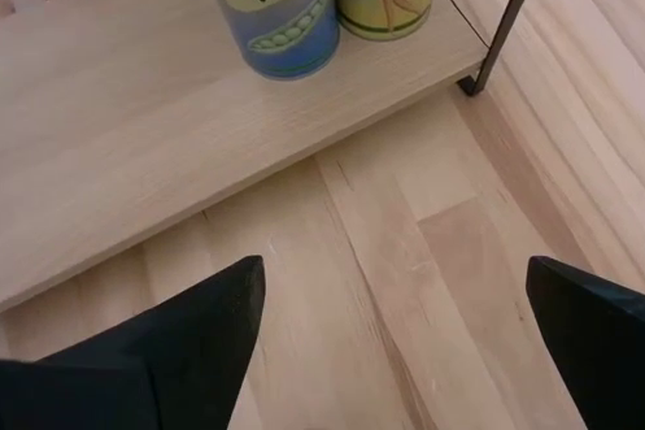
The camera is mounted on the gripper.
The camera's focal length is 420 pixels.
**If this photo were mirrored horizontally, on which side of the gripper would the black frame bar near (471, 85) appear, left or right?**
left

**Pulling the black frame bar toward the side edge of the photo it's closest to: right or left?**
right

